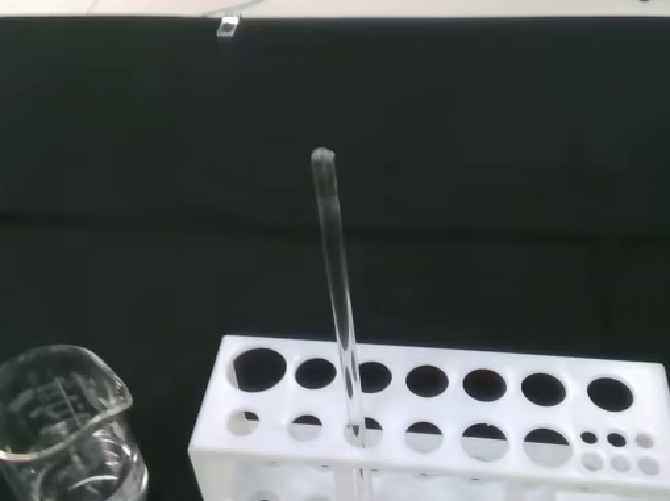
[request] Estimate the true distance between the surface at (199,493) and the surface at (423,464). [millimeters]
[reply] 158
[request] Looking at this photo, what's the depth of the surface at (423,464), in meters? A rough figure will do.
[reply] 0.37
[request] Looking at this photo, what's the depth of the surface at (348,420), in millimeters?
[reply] 390
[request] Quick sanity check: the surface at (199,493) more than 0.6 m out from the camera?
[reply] No
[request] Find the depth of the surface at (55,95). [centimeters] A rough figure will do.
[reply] 79
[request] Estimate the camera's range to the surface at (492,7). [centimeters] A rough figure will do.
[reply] 243
